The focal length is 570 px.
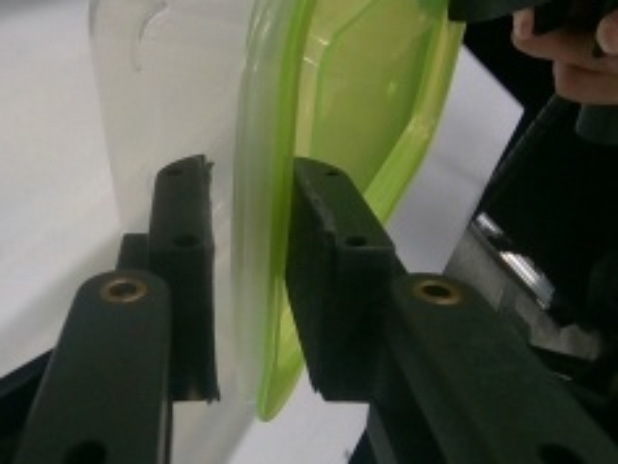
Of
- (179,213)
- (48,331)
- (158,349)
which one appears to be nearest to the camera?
(158,349)

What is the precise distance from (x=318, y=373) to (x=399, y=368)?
1.7cm

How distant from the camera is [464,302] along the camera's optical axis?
7.9 cm

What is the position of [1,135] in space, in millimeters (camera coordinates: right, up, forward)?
(-116, 37, 197)

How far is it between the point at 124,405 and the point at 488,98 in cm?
52.5

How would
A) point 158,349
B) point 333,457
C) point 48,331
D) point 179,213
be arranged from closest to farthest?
point 158,349
point 179,213
point 48,331
point 333,457

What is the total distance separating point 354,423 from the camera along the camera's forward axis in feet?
0.801

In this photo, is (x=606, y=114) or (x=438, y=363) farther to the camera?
(x=606, y=114)

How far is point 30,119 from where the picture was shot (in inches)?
8.20

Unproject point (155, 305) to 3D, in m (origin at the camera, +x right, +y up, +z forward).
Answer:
(-0.020, -0.009, 0.070)

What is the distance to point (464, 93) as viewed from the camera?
505mm

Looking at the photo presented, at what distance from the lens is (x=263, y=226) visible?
105 millimetres

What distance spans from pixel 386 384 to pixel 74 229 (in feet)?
0.497

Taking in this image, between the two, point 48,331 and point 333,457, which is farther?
point 333,457

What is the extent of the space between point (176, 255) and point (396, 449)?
0.130 feet

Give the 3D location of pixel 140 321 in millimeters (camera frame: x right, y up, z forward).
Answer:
(-21, -11, 67)

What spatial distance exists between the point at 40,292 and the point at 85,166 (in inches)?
2.33

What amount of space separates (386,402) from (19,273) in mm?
142

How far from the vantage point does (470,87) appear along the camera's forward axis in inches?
20.40

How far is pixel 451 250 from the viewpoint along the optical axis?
1.199ft

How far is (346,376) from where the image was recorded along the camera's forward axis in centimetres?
9.2

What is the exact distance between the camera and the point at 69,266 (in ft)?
0.626

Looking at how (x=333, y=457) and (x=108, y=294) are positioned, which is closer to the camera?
(x=108, y=294)
